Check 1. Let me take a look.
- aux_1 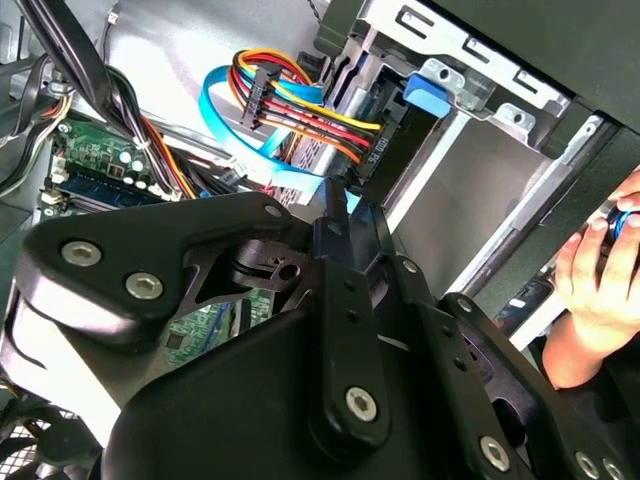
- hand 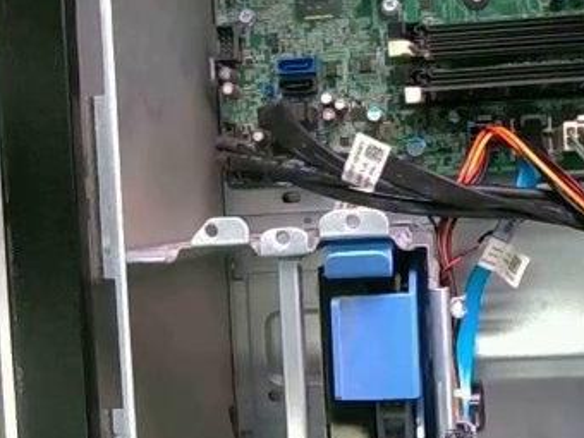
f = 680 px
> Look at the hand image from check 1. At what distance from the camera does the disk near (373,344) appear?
~168 mm
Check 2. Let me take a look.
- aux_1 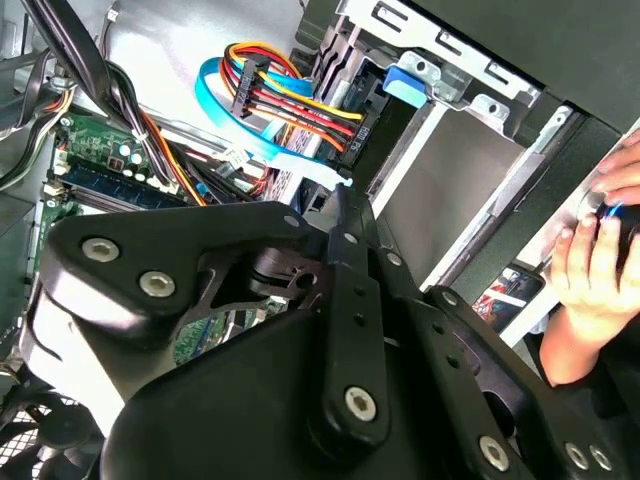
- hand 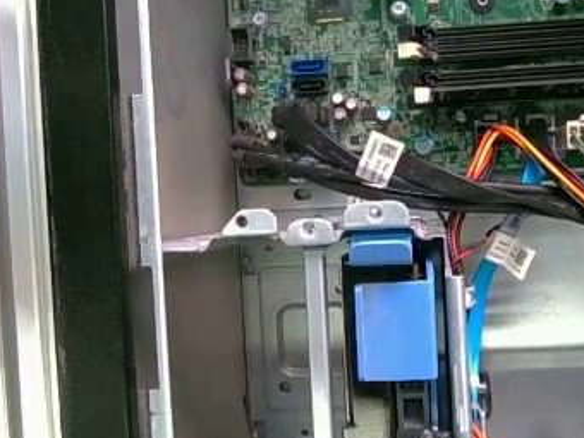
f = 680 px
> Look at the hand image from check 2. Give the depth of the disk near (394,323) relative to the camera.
~178 mm
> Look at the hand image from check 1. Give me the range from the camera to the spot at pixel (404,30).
~282 mm
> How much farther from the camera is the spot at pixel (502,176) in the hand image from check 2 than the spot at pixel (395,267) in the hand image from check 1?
114 mm
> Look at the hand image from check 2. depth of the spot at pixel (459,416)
~185 mm
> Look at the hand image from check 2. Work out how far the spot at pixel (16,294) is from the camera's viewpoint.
~378 mm
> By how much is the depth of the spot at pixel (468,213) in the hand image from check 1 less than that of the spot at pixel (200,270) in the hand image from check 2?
42 mm
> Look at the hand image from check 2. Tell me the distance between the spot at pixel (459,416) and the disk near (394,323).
~34 mm
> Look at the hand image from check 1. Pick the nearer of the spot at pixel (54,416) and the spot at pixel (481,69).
the spot at pixel (54,416)
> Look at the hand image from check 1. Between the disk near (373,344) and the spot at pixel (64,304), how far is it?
~74 mm
